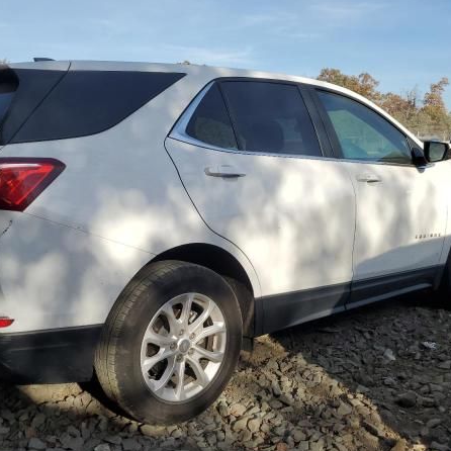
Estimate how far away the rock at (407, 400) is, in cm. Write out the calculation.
Opposite edges: (394, 399), (418, 399)
Actual size ≈ 12.4 cm
Size in pixels = 418 - 394 = 24 px
Focal length ≈ 520 px
Depth = focal length * actual size / size in pixels = 520 * 12.4 / 24 = 268.7 cm
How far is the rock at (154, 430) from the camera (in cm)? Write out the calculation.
Opposite edges: (139, 429), (166, 431)
Actual size ≈ 12.8 cm
Size in pixels = sqrt((166 - 139)^2 + (431 - 429)^2) = 27 px
Depth = focal length * actual size / size in pixels = 520 * 12.8 / 27 = 246.5 cm
